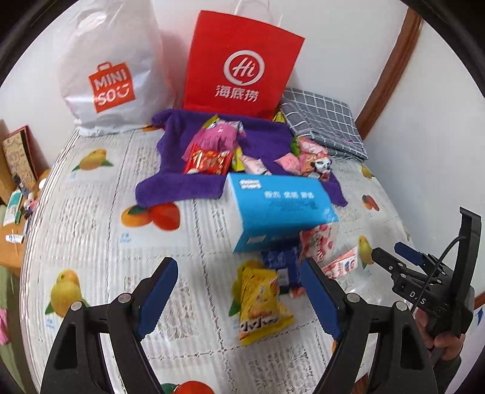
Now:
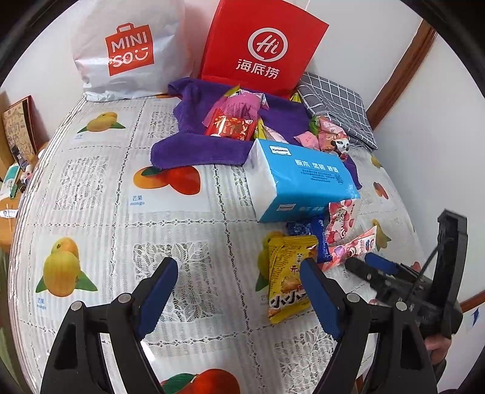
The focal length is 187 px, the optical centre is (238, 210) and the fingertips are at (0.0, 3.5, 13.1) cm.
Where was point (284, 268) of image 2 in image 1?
[250, 297]
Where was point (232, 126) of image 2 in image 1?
[209, 160]
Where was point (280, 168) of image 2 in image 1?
[249, 203]
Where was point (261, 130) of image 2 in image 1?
[239, 159]
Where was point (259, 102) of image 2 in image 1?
[235, 132]
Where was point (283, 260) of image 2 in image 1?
[250, 290]
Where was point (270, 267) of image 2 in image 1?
[241, 295]
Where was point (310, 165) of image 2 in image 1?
[281, 195]
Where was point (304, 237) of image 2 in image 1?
[269, 270]
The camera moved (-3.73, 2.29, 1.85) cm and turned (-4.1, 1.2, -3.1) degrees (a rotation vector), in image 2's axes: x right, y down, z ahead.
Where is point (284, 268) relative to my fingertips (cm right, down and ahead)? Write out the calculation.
In image 1: (250, 297)
Lens distortion: small
With the camera's turn undone = (250, 297) rotated by (4.1, -1.2, 3.1) degrees = (242, 282)
Disparity in x = 242 - 284 = -42 px
Pixels from centre = 242 - 238 = 4 px
Depth = (focal length × move right - pixels from centre × move ahead) / disparity = (187 × (-3.73) - 4 × 1.85) / (-42) = (-697.51 - 7.4) / (-42) = -704.91 / (-42) = 16.8 cm
Right of the camera ≈ 4.3 cm
Down from the camera ≈ 5.5 cm
Offset = (right, down, depth) - fingertips = (4.3, 5.5, 16.8) - (0.0, 3.5, 13.1) = (4.3, 2.0, 3.7) cm
Is that point where the fingertips would close? no
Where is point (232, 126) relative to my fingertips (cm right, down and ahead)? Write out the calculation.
In image 1: (209, 160)
Lens distortion: small
With the camera's turn undone = (209, 160) rotated by (4.1, -1.2, 3.1) degrees = (207, 144)
Disparity in x = 207 - 232 = -25 px
Pixels from centre = 207 - 238 = -31 px
Depth = (focal length × move right - pixels from centre × move ahead) / disparity = (187 × (-3.73) - (-31) × 1.85) / (-25) = (-697.51 - (-57.35)) / (-25) = -640.16 / (-25) = 25.6 cm
Right of the camera ≈ -0.8 cm
Down from the camera ≈ -12.4 cm
Offset = (right, down, depth) - fingertips = (-0.8, -12.4, 25.6) - (0.0, 3.5, 13.1) = (-0.8, -15.9, 12.5) cm
Is that point where the fingertips would close? no
